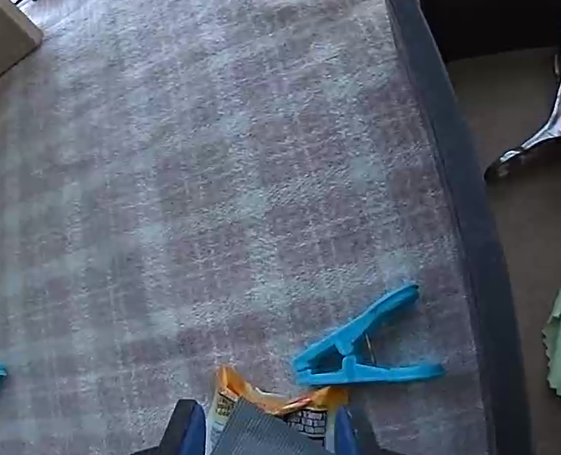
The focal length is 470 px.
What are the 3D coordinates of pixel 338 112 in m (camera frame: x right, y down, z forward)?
(0.023, -0.047, 0.186)

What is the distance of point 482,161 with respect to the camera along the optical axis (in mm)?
161

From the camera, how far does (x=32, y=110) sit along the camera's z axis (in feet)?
0.83

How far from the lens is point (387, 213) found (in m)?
0.17

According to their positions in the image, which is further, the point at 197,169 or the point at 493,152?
the point at 197,169

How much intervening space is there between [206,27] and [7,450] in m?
0.25

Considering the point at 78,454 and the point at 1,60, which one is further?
the point at 1,60

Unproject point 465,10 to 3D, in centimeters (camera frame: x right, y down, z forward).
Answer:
(6.7, -8.2, 14.8)

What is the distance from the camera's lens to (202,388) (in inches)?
6.78

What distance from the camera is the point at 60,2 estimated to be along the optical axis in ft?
0.93

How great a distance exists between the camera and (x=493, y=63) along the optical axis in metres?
0.17

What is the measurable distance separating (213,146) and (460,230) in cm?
11.9

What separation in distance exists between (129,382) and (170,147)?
0.11m

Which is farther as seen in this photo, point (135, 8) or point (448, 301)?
point (135, 8)

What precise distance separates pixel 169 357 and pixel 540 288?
14.4cm

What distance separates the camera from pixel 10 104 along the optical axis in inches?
10.49

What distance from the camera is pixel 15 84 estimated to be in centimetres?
27.1
